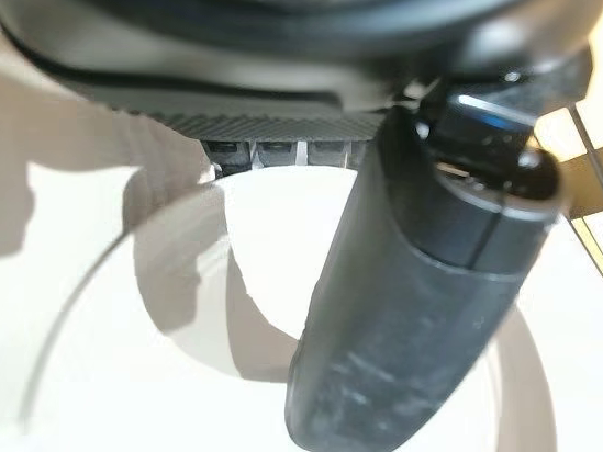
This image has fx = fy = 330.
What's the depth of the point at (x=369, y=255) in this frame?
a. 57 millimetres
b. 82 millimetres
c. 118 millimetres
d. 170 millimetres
a.
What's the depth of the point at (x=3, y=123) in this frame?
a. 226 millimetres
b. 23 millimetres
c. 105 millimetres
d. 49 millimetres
c.
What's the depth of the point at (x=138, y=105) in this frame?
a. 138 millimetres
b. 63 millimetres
b.
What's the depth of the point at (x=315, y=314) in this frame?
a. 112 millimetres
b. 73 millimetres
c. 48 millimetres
b.
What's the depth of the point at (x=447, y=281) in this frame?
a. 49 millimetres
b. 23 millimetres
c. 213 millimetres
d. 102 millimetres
a.
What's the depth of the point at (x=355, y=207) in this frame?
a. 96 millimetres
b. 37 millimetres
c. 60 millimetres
c.
